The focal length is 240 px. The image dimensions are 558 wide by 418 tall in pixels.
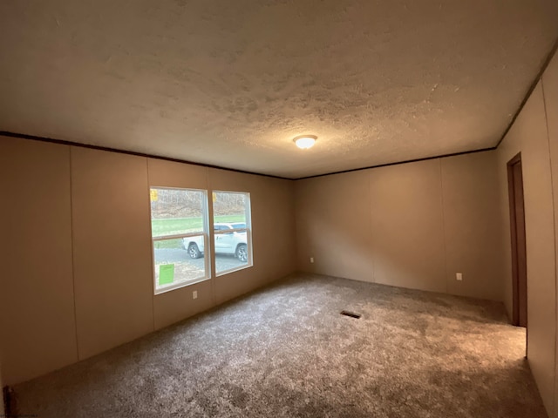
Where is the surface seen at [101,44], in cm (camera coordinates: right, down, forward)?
(-83, -77, 111)

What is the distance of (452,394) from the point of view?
184 centimetres

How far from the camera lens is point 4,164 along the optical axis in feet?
7.11

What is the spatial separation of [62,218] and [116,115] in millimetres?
1378

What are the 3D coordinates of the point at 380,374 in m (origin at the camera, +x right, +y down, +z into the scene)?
(0.90, 1.46, 2.11)

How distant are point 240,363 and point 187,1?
2709mm

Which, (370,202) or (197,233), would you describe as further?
(370,202)

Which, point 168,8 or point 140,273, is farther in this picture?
point 140,273

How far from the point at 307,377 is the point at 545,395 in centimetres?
169

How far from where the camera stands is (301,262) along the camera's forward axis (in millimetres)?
5695

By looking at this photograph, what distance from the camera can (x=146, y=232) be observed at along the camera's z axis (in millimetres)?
3105

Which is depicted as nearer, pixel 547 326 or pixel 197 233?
pixel 547 326

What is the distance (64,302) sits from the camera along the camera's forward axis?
7.97 feet

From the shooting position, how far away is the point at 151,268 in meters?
3.13

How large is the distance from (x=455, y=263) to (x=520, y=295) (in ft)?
3.46

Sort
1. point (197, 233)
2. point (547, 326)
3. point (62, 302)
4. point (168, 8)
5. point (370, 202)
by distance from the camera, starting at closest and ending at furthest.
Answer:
point (168, 8) → point (547, 326) → point (62, 302) → point (197, 233) → point (370, 202)

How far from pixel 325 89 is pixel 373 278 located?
400cm

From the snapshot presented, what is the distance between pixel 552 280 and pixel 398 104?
157 centimetres

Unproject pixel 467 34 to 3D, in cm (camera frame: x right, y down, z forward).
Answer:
(89, -83, 113)

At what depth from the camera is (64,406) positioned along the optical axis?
1895 millimetres

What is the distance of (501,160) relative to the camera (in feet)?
10.1

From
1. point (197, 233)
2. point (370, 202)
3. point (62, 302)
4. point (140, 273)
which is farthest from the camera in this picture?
point (370, 202)

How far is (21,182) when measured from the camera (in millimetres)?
2240
